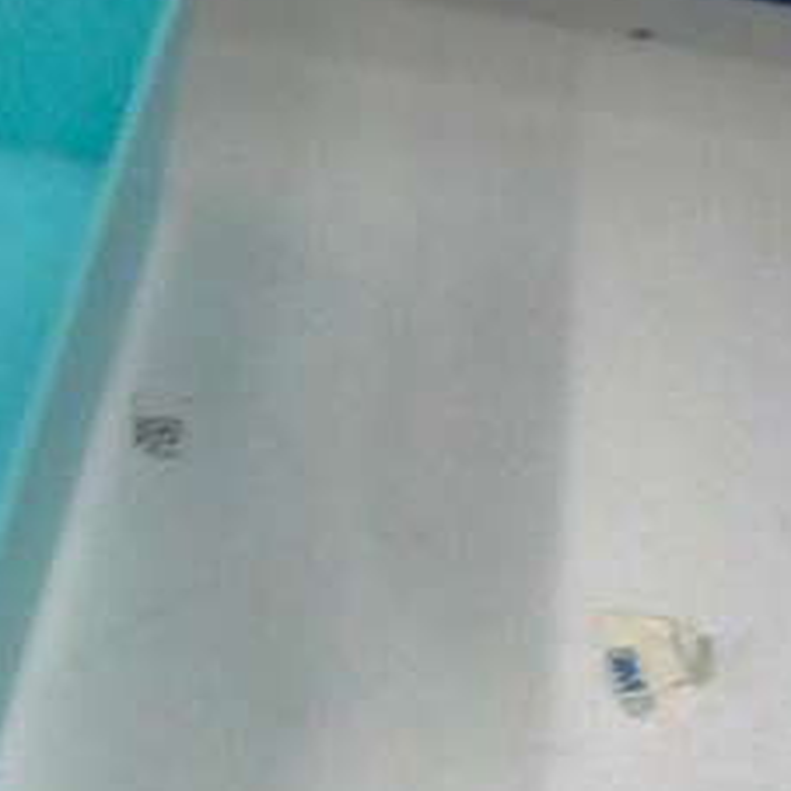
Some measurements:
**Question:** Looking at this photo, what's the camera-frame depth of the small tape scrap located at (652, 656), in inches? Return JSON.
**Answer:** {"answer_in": 13.8}

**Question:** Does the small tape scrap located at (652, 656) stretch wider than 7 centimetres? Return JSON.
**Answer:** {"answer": false}

